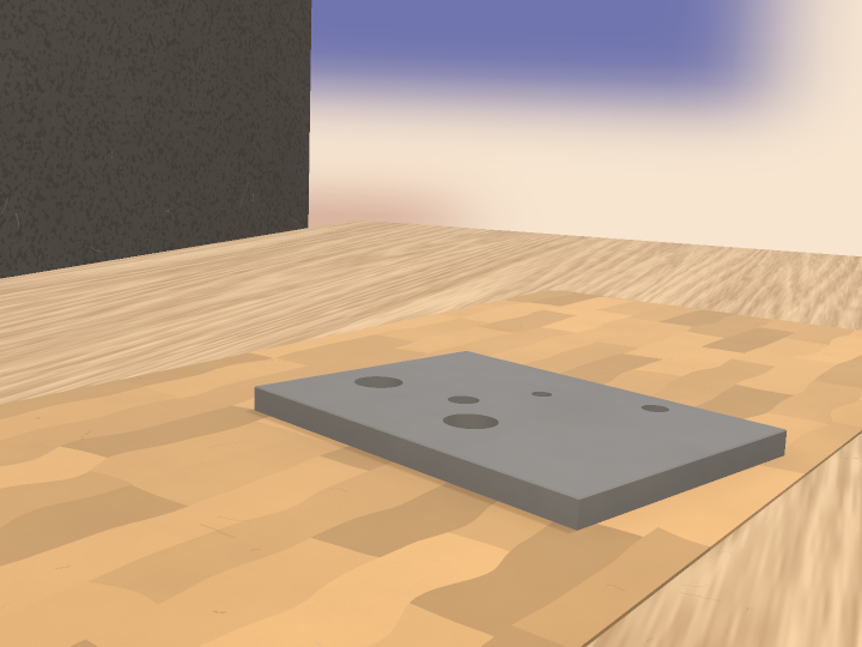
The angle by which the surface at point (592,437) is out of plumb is 90 deg.
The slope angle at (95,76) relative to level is 90 deg.
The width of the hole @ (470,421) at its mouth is 2.1 cm.
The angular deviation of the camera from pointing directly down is 79 deg.
